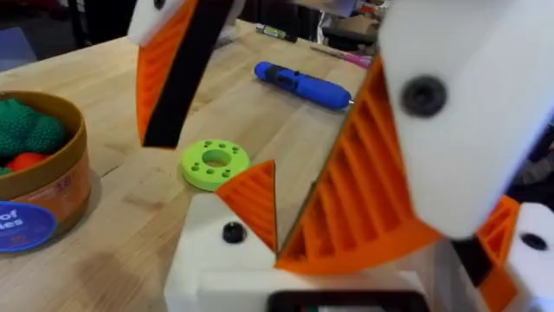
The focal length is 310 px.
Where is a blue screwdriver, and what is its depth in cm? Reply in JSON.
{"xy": [318, 90], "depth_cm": 59.8}
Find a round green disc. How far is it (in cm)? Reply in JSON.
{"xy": [214, 160], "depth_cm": 43.2}
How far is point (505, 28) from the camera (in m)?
0.067
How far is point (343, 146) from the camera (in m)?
0.105
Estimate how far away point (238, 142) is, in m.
0.480
